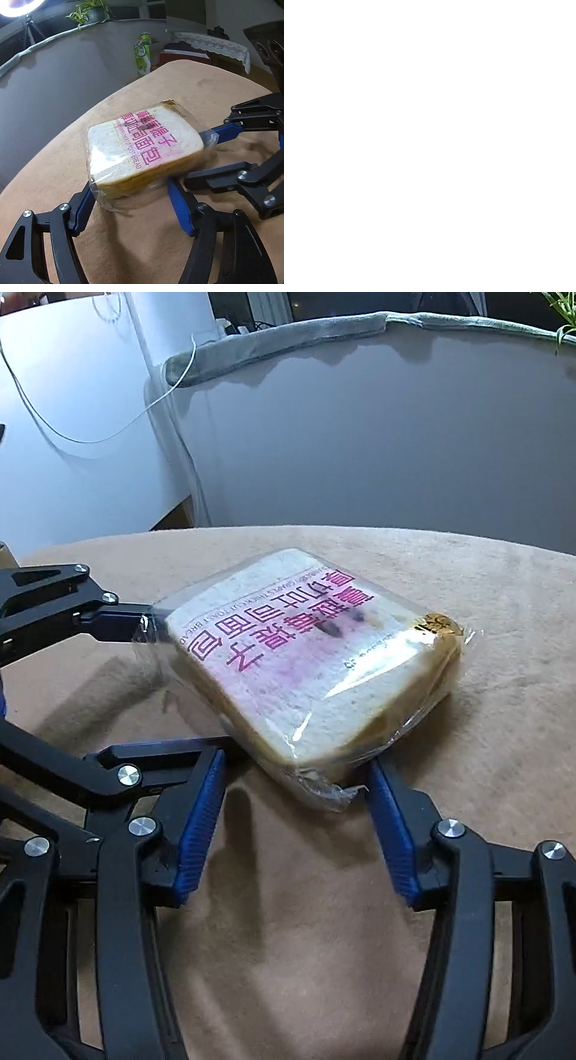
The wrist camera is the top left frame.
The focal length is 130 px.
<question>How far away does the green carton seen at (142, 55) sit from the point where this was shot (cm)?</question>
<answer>Estimated at 74.3 centimetres.</answer>
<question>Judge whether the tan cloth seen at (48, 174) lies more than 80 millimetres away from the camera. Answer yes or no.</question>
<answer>Yes</answer>
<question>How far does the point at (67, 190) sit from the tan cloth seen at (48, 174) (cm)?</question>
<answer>That's roughly 4.1 centimetres.</answer>
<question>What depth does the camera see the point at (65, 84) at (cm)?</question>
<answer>Depth: 51.3 centimetres.</answer>
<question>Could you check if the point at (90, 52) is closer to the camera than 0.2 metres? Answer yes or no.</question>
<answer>No</answer>
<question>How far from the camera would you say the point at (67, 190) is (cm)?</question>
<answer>12.2 centimetres from the camera.</answer>
